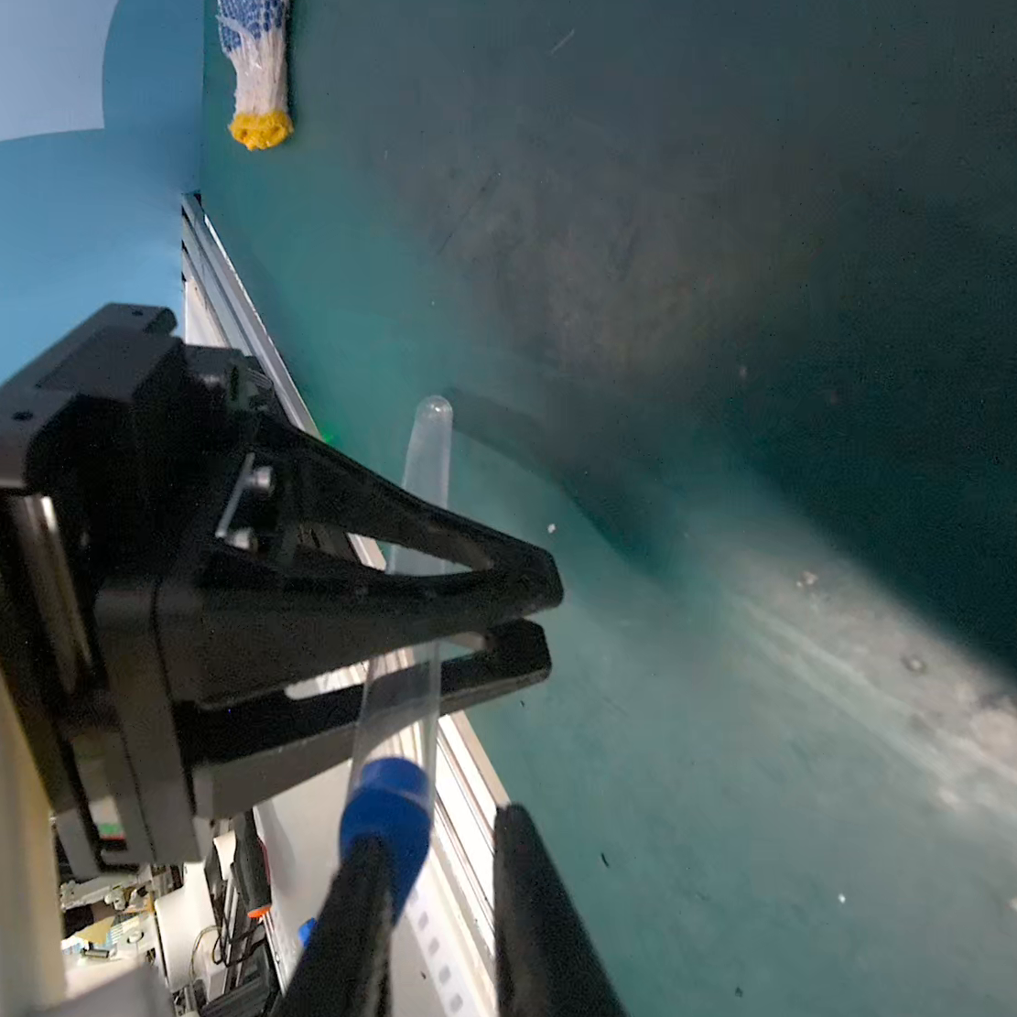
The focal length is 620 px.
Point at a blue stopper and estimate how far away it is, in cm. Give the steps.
Location: (386, 796)
Edge pixels: (343, 816), (429, 848)
Apparent size = sqrt((429 - 343)**2 + (848 - 816)**2) = 92 px
True size ~ 1.4 cm
Depth = focal length * true size / apparent size = 620 * 1.4 / 92 = 9.4 cm
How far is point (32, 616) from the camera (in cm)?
9.7
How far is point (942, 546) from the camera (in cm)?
10.2
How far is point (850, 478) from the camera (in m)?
0.112
